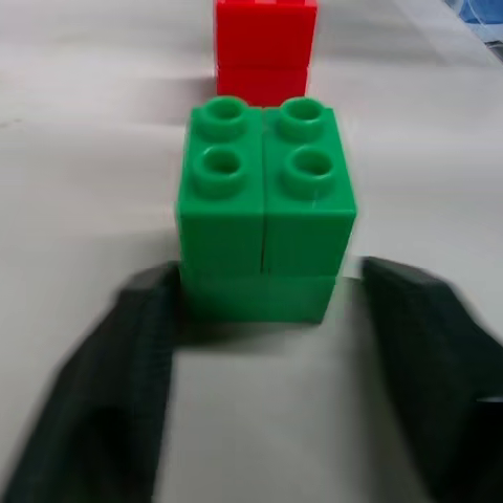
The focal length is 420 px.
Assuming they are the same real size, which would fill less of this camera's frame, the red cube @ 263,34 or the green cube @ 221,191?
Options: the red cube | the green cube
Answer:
the red cube
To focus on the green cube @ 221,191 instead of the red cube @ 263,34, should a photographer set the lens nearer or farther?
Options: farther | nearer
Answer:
nearer
